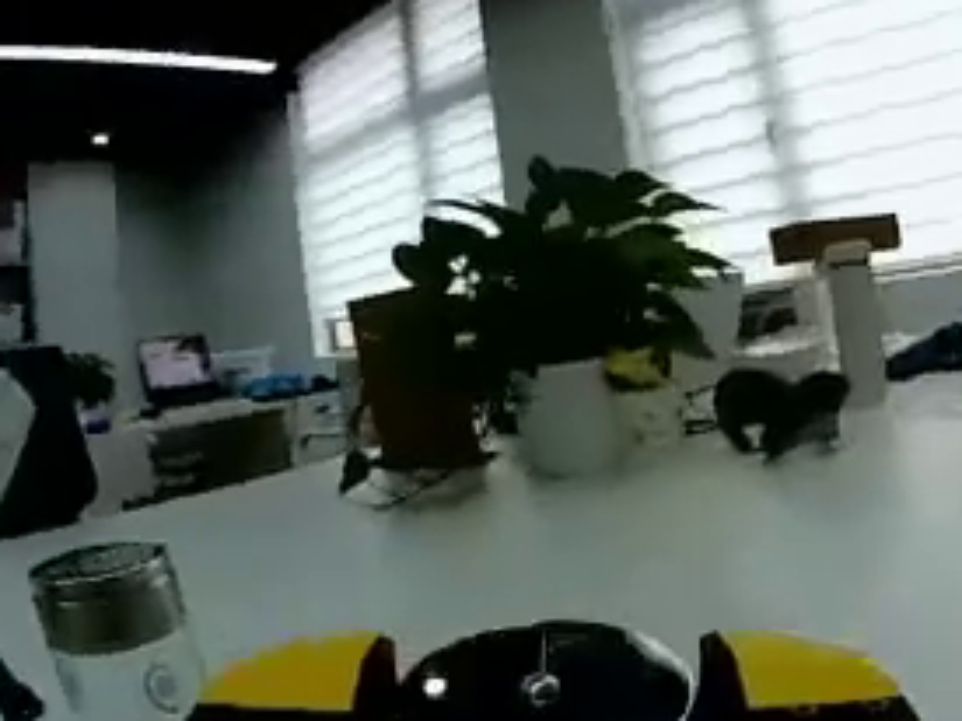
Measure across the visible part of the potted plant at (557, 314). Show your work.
Actual size ~ 29.3 cm
Opposite edges: (463, 371), (685, 239)
Size in the image = sqrt((685 - 463)**2 + (371 - 239)**2) = 258 px
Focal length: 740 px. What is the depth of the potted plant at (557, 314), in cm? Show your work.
Distance = focal length * actual size / size in the image = 740 * 29.3 / 258 = 84.0 cm
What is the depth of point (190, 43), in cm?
381.8
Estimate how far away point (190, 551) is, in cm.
66.0
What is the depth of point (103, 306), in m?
4.332
